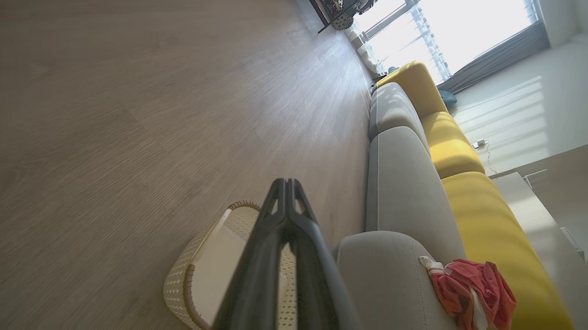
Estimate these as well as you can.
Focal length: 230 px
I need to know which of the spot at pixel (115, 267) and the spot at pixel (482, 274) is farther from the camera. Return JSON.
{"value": "spot at pixel (482, 274)"}
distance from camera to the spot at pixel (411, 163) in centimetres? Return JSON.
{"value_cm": 129.5}
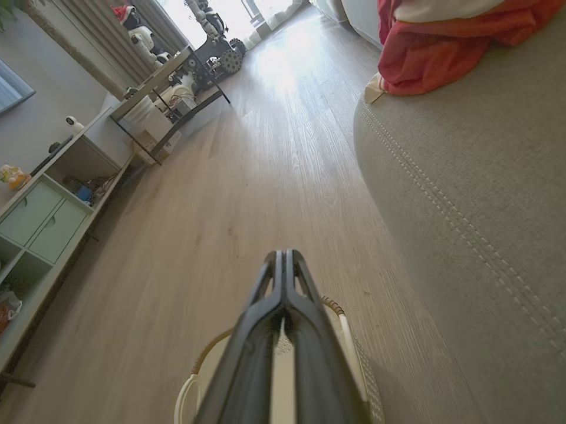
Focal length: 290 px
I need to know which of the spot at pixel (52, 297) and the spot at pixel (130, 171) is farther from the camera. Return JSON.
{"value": "spot at pixel (130, 171)"}
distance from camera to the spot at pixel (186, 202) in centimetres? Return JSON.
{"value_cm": 150.6}
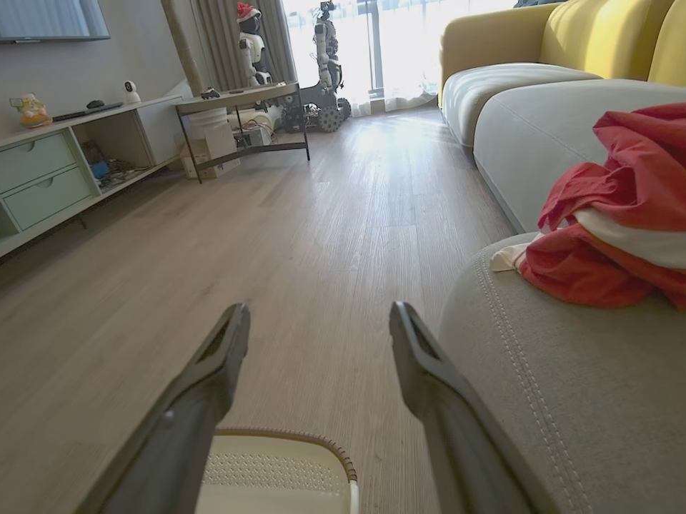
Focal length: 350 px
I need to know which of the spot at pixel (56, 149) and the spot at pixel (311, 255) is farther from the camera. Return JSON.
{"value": "spot at pixel (56, 149)"}
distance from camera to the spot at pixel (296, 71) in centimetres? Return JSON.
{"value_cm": 354.3}
